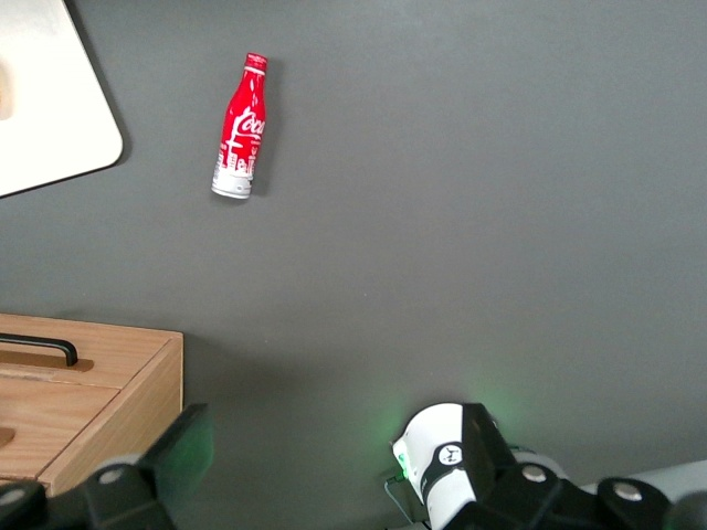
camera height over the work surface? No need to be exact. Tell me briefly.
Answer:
The camera is at 64cm.
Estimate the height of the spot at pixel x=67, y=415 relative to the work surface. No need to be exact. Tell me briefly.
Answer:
It's 24cm up.
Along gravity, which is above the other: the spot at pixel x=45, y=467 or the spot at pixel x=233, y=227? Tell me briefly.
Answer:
It's the spot at pixel x=45, y=467.
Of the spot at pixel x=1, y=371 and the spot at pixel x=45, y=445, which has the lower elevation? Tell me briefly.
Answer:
The spot at pixel x=1, y=371 is lower.
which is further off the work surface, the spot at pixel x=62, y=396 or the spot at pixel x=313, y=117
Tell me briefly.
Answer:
It's the spot at pixel x=62, y=396.
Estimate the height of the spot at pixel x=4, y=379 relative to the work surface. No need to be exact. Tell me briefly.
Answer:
Its height is 19cm.
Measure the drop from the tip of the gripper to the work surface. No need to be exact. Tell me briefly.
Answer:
I'd estimate 50cm.
